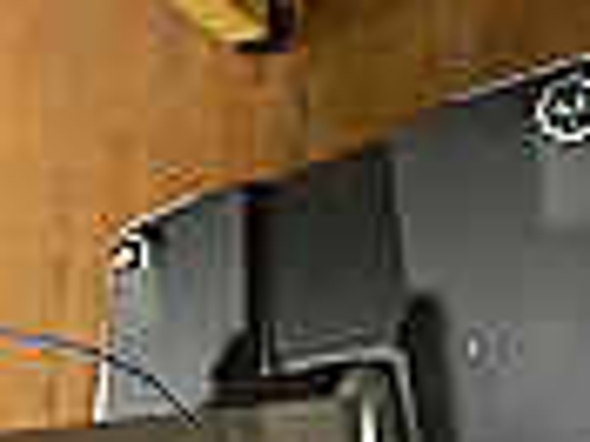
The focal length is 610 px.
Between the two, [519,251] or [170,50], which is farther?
[170,50]

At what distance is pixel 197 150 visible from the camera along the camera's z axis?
3.792 feet

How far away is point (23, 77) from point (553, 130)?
4.753 ft

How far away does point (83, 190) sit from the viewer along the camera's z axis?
1.351m

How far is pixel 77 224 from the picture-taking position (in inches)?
52.91

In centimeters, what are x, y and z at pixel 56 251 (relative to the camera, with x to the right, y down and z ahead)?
(-52.0, 6.6, 137.0)

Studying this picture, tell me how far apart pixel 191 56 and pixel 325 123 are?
1.241 ft

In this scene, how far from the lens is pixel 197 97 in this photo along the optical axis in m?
1.184

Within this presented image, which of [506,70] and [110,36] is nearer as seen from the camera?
[506,70]

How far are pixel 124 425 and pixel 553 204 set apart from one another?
36.3 cm

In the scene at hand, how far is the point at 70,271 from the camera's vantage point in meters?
1.329

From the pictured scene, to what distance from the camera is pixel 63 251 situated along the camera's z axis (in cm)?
135.7

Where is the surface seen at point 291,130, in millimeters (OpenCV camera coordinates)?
(-4, -155, 1031)

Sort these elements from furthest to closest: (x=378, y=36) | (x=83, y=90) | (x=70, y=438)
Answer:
1. (x=83, y=90)
2. (x=378, y=36)
3. (x=70, y=438)

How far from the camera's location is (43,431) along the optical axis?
0.937 ft

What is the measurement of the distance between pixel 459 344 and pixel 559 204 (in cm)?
14.3

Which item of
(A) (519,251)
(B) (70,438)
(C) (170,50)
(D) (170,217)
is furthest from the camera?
(C) (170,50)

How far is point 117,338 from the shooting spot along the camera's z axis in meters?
0.754

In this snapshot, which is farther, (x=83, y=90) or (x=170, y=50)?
(x=83, y=90)

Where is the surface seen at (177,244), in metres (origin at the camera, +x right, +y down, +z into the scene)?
(-0.140, 0.028, 0.740)

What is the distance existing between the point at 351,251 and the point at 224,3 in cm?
51.2

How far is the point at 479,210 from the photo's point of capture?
52.0 cm

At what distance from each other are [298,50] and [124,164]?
461 millimetres
